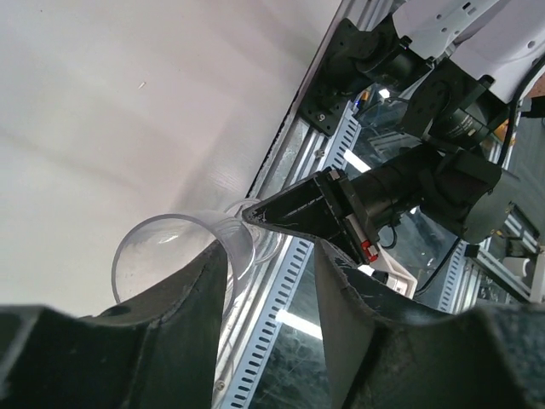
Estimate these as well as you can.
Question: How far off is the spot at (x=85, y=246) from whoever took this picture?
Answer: about 34.8cm

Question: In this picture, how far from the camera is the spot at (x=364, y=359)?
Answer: about 6.6cm

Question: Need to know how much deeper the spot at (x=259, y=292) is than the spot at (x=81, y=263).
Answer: about 10.6cm

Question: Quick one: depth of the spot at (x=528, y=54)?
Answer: about 27.6cm

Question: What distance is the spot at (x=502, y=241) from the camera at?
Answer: about 79.5cm

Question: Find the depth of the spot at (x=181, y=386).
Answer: about 7.5cm

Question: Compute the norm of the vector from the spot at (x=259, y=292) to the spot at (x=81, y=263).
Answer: about 21.9cm

